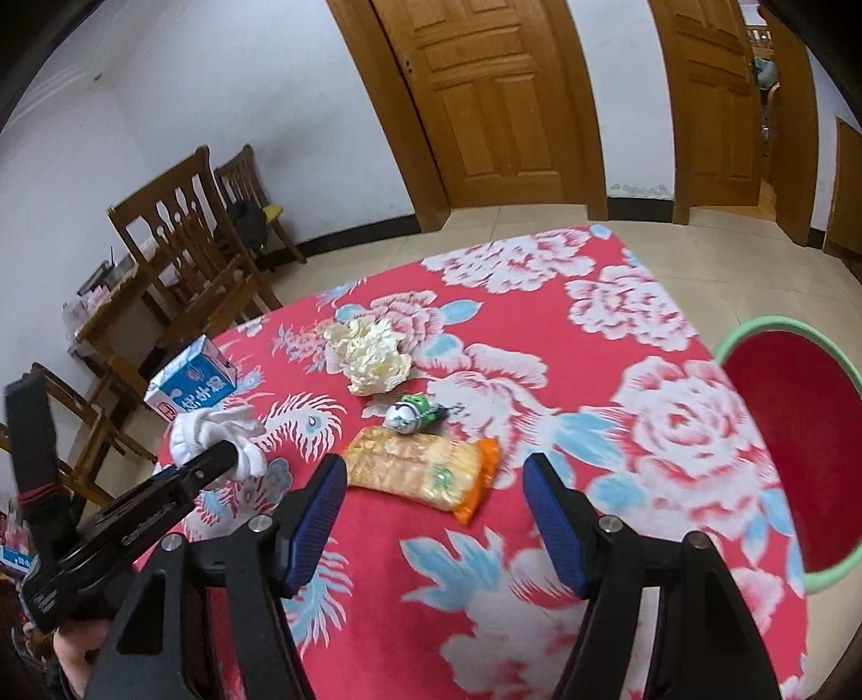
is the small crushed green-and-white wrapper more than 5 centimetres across no
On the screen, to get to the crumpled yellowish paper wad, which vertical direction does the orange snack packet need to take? up
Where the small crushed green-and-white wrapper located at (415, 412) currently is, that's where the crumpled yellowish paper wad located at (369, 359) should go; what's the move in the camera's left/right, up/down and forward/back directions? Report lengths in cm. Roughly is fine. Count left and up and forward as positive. [-3, -3, -4]
